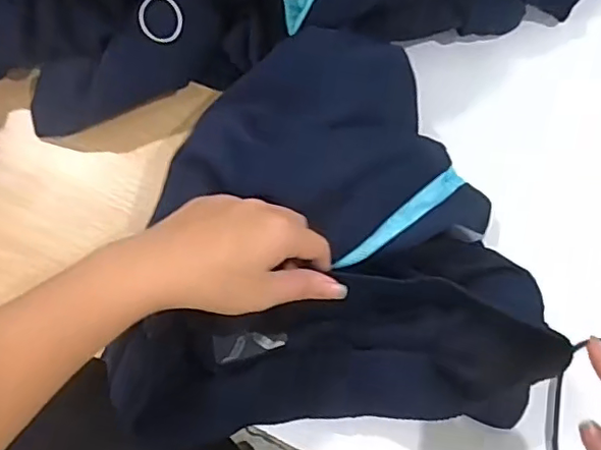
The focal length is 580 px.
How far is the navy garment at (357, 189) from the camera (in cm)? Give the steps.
Edge pixels: (106, 351), (569, 348)
Physical size ~ 34.1 cm
Size in pixels = sqrt((569 - 106)**2 + (351 - 348)**2) = 463 px
Distance from the camera = focal length * physical size / size in pixels = 580 * 34.1 / 463 = 42.7 cm
